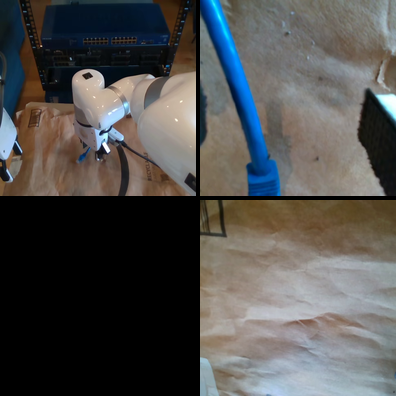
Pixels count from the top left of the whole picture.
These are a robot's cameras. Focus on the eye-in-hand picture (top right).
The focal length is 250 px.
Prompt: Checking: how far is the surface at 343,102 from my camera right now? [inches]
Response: The surface at 343,102 sits about 3.8 inches away.

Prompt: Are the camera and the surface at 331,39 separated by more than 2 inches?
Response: Yes.

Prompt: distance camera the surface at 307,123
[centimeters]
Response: Looks like 9.8 centimeters.

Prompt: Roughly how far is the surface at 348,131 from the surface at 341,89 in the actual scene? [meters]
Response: Approximately 0.018 meters.

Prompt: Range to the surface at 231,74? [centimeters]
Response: I'd say 6.7 centimeters.

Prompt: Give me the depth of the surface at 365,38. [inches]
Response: Maybe 3.5 inches.

